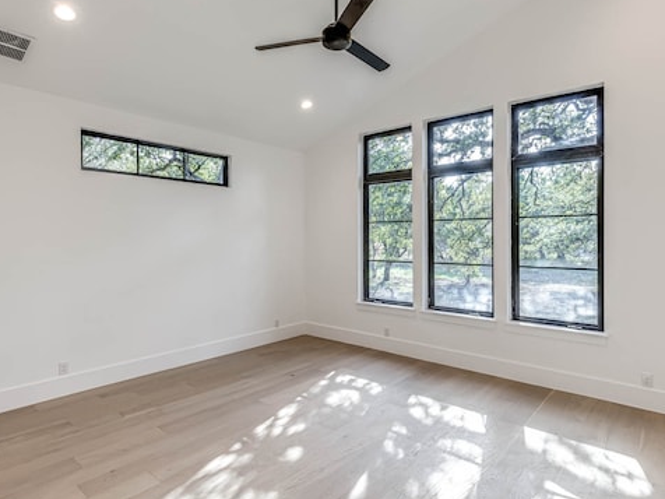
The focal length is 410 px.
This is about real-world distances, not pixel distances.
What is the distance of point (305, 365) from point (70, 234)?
2.69 metres

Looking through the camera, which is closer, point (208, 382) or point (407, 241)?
point (208, 382)

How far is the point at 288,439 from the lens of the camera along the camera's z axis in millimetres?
2975

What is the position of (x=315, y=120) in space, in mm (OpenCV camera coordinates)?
(-223, -1669, 5226)

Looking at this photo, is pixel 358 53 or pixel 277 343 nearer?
pixel 358 53

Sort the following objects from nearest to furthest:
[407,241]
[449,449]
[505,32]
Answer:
[449,449], [505,32], [407,241]

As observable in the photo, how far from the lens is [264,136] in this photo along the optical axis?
5.30 m

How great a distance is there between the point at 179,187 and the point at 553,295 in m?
4.10

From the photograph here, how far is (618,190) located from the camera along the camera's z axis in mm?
3430

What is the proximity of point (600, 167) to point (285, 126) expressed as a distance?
352 cm

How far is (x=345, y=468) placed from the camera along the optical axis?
2583mm

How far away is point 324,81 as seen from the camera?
4441 millimetres

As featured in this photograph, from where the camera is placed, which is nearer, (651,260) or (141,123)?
(651,260)

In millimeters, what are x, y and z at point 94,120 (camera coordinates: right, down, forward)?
(-2302, -1247, 3947)

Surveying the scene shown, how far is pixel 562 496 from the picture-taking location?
2.27m

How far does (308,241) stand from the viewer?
19.9ft

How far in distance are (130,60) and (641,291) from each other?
4.75 metres

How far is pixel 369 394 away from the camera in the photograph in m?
3.77

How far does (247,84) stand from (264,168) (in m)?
1.47

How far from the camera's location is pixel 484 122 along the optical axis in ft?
14.3

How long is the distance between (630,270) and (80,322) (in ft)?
16.2

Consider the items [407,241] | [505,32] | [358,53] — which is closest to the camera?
[358,53]

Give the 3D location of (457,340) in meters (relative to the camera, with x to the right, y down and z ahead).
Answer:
(1.37, 0.99, 4.49)
